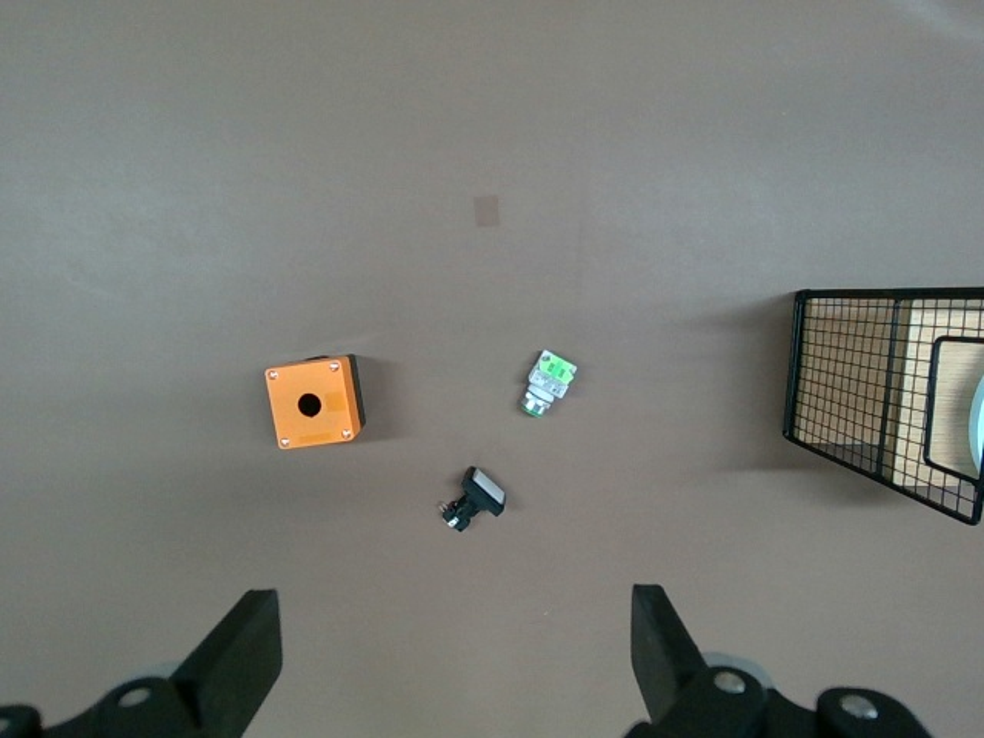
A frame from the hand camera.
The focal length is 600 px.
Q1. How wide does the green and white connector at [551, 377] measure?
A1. 40 mm

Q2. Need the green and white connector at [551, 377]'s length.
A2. 63 mm

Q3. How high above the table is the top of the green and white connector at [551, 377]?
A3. 26 mm

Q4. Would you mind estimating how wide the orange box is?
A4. 81 mm

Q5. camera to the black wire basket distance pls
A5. 487 mm

